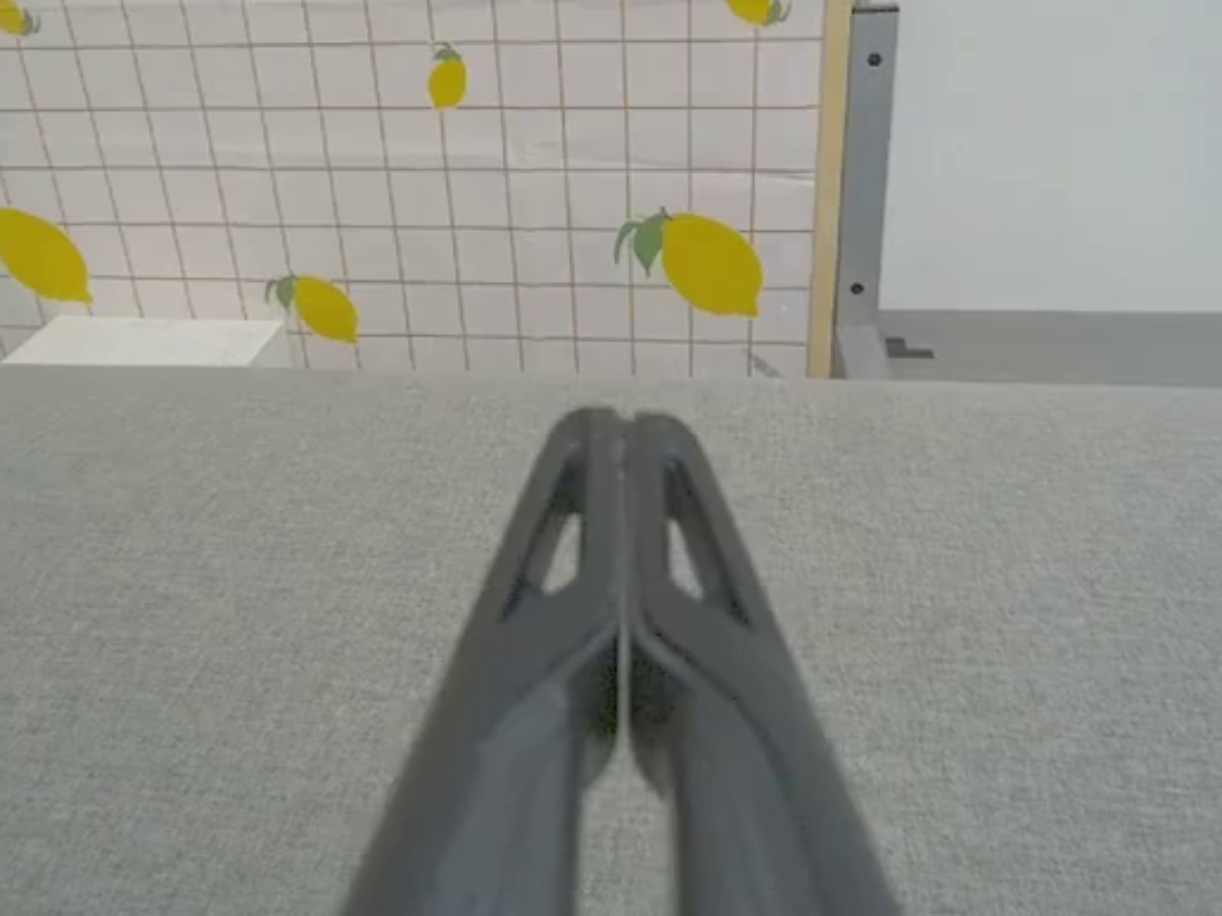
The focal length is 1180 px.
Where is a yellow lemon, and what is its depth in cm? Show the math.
Pixel: (710, 259)
Edge pixels: (639, 221), (757, 295)
Apparent size = √((757 − 639)² + (295 − 221)²) = 139 px
Physical size ≈ 11.5 cm
Depth = focal length × physical size / apparent size = 1180 × 11.5 / 139 = 97.6 cm
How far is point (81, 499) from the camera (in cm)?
39.1
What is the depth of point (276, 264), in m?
1.019
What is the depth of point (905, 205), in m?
1.090
